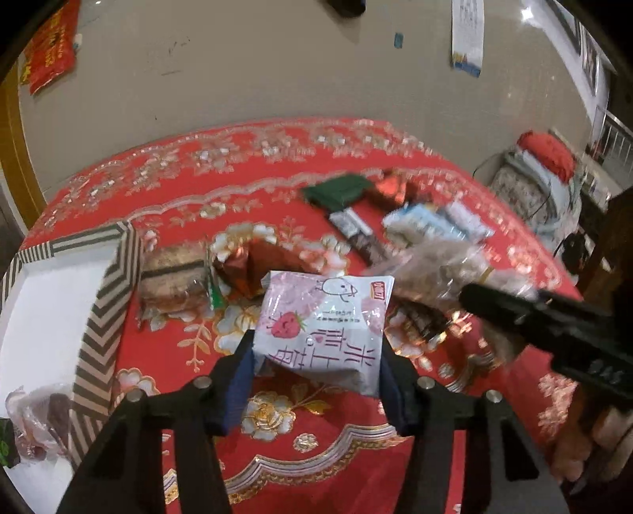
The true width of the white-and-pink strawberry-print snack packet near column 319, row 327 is 5.6cm.
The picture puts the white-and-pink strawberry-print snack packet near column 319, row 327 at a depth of 10.3cm.
